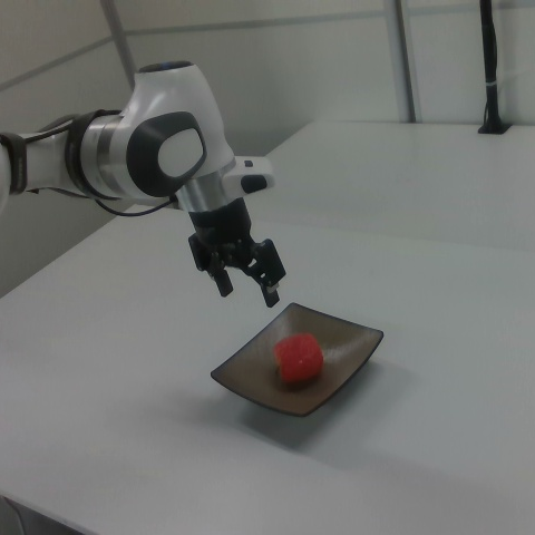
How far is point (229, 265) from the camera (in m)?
0.95
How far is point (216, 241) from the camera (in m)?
0.90
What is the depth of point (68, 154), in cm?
77.4
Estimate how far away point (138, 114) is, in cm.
75.4
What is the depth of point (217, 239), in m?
0.89
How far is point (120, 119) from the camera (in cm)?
76.0
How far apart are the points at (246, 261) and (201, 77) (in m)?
0.25
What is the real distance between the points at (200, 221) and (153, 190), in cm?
13.0
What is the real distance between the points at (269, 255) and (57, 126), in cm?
30.1
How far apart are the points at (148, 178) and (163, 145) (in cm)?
4.0
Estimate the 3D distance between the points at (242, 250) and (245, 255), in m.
0.009
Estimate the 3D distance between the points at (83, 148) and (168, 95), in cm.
11.4
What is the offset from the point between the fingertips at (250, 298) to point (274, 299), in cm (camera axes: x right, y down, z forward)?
4.1, 0.0, -4.1
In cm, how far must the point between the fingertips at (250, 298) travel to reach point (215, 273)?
6.1
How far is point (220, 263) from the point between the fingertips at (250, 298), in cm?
6.7
